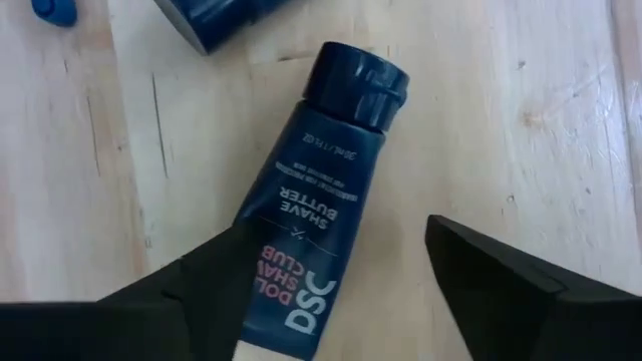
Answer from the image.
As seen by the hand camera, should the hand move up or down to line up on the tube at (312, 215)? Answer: Up.
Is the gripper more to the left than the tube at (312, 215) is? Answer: Nope.
